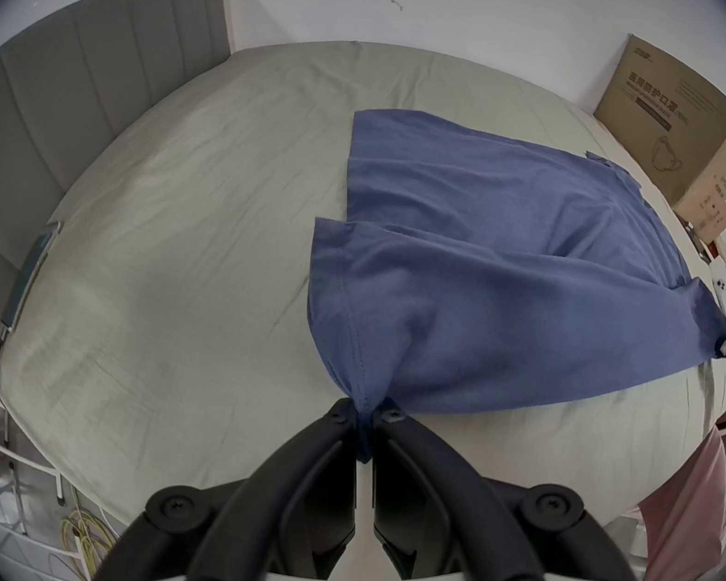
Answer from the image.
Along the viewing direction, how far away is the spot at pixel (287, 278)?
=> 6.9 inches
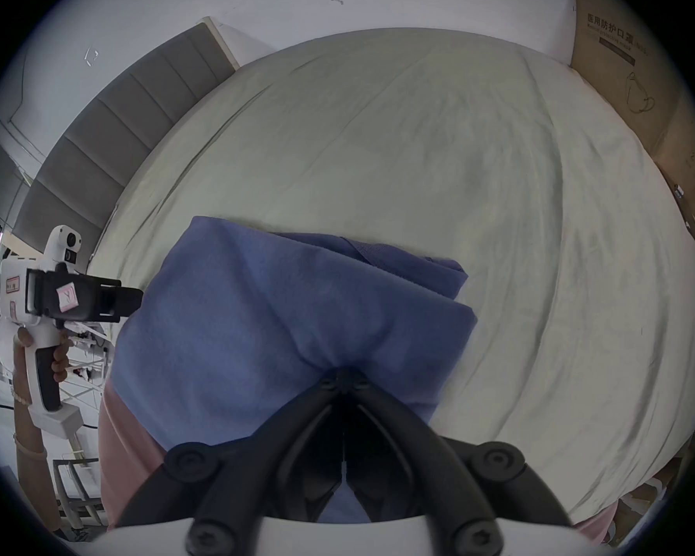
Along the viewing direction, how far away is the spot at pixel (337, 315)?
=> 4.6 inches
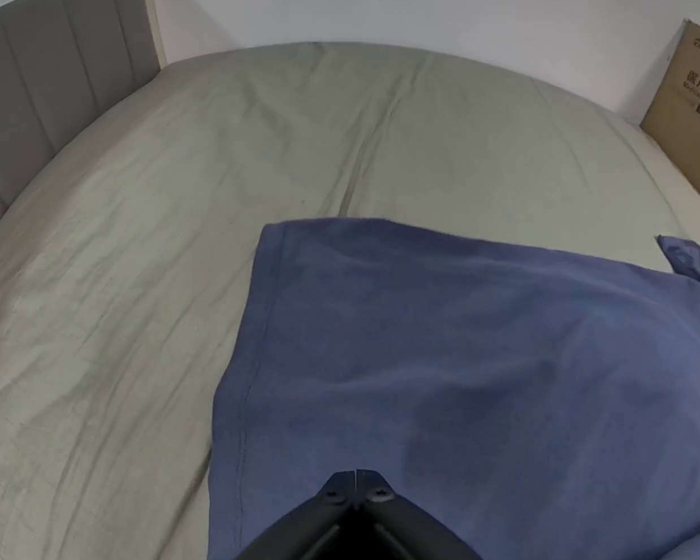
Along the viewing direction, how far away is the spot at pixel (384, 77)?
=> 19.7 inches
